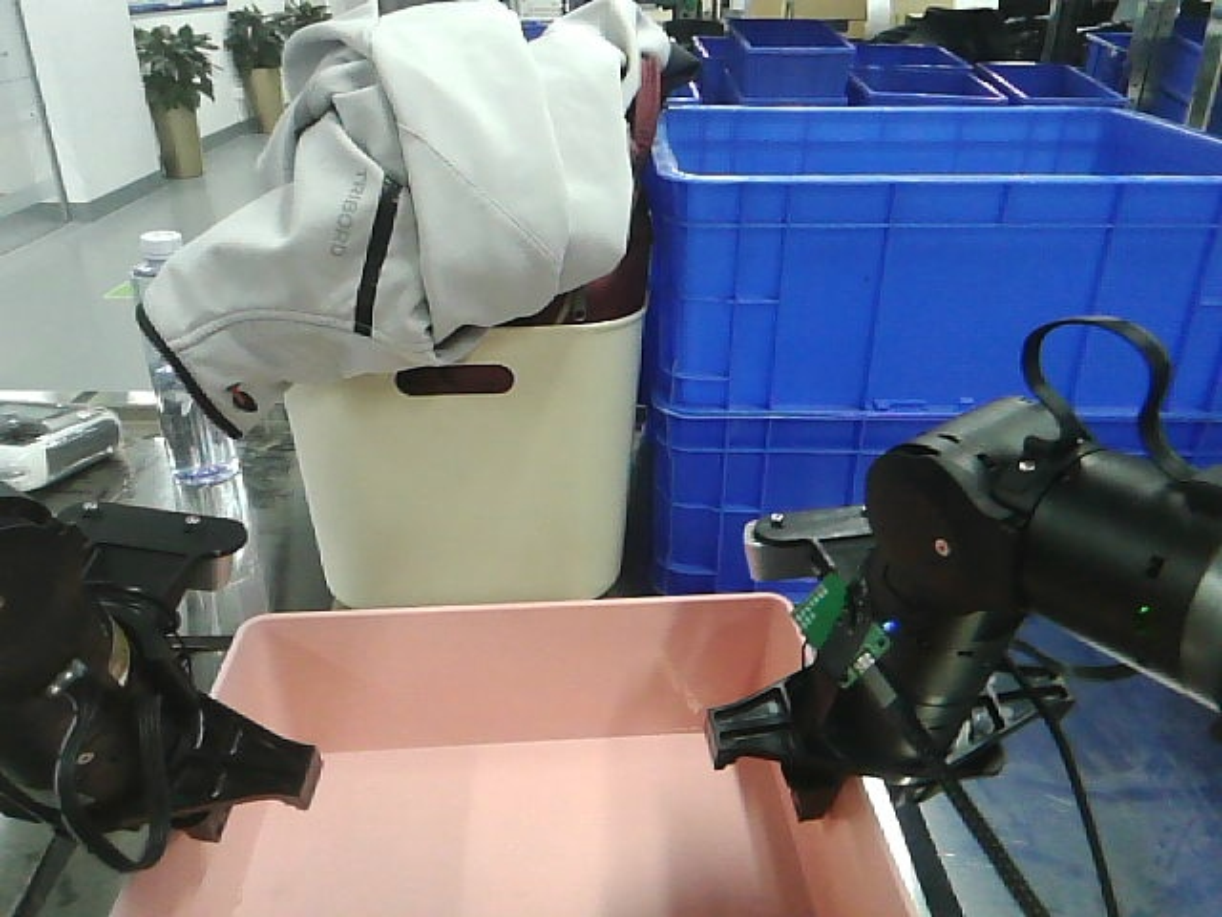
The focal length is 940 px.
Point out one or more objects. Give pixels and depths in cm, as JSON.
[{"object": "pink plastic bin", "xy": [476, 757], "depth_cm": 58.4}, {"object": "cream plastic basket", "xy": [495, 470], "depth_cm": 65.0}, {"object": "green circuit board", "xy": [825, 604], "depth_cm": 37.8}, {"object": "silver handheld device", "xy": [41, 442], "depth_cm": 84.9}, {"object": "grey jacket", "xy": [430, 174], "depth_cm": 48.1}, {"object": "black flat ribbon cable", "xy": [1152, 404], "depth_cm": 64.2}]
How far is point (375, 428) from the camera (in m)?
0.626
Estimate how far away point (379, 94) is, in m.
0.493
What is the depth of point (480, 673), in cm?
56.9
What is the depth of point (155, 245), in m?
0.813
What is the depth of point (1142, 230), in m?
0.592
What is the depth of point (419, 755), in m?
0.584
